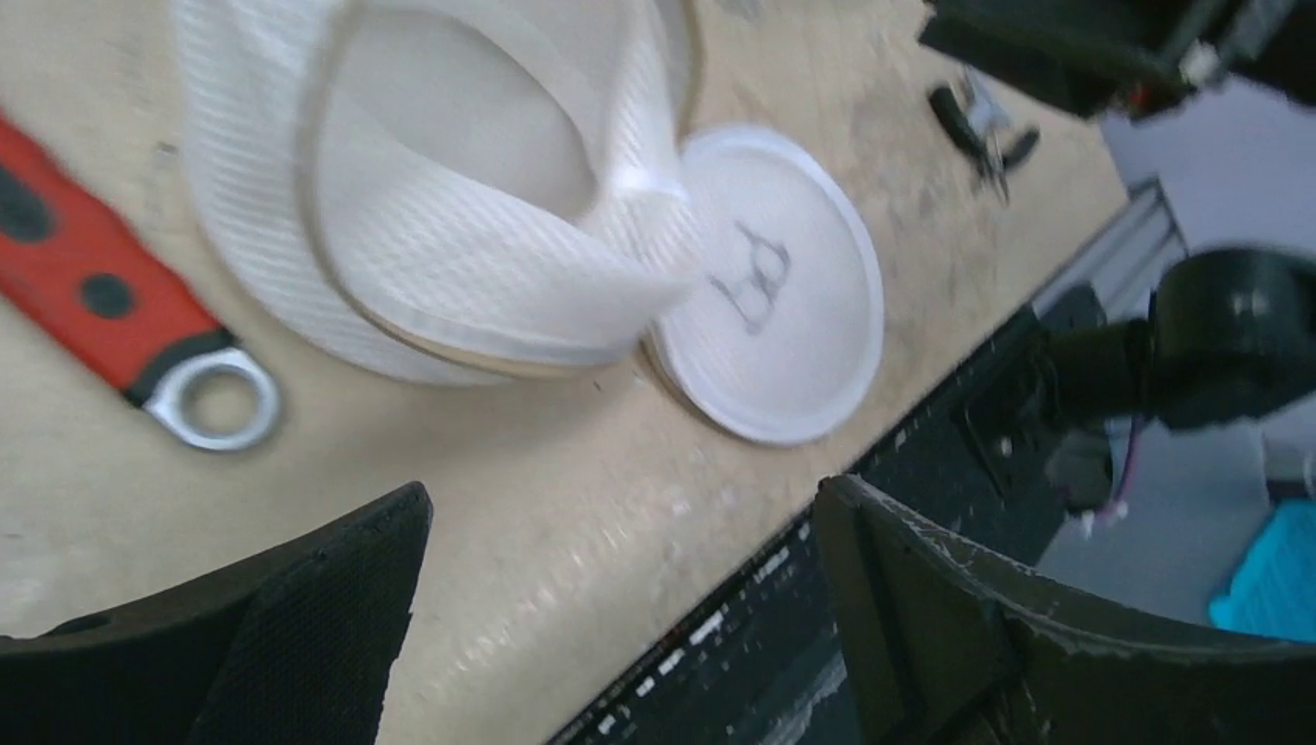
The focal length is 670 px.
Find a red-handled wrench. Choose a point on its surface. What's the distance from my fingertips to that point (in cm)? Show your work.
Where the fingertips would meet: pixel (632, 492), depth ≈ 14.8 cm
Red-handled wrench: pixel (84, 278), depth ≈ 18.6 cm
Forward = object depth − fingertip depth = 18.6 − 14.8 = 3.8 cm
Right of the fingertips ≈ -15.7 cm
Down from the fingertips ≈ -5.3 cm
Distance = √(forward² + right² + down²) = √(3.8² + (-15.7)² + (-5.3)²) = 17.0 cm
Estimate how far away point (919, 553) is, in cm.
10.4
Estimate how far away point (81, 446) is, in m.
0.19
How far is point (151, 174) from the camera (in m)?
0.21
